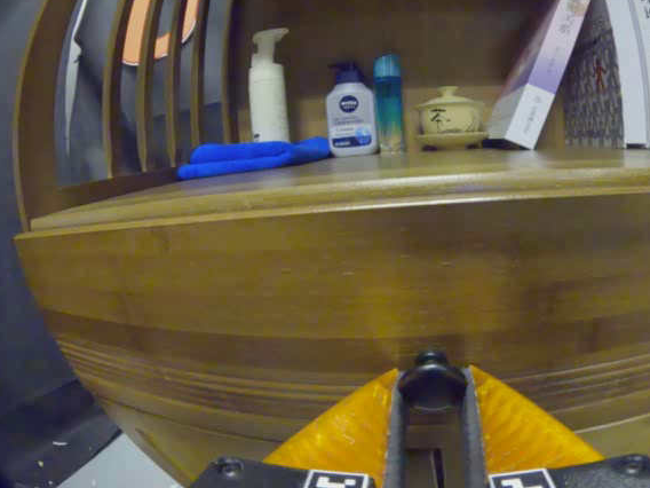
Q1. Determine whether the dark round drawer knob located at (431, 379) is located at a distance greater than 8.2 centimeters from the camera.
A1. Yes.

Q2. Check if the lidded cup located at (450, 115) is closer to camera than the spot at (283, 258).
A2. No.

